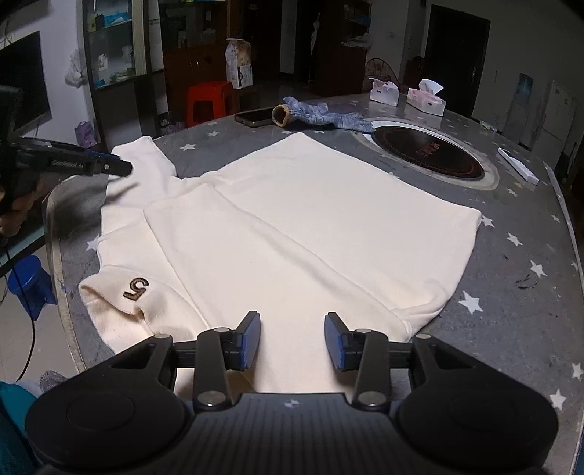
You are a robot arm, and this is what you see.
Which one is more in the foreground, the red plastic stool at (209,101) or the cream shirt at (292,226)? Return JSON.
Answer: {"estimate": "cream shirt"}
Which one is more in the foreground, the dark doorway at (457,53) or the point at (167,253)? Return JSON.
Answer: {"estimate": "point at (167,253)"}
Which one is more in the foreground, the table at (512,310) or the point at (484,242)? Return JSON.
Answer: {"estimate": "table at (512,310)"}
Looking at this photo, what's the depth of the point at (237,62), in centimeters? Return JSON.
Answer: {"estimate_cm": 185.9}
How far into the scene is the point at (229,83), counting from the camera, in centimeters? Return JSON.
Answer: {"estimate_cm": 184.8}
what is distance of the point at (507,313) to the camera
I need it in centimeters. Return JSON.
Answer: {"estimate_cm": 18.1}
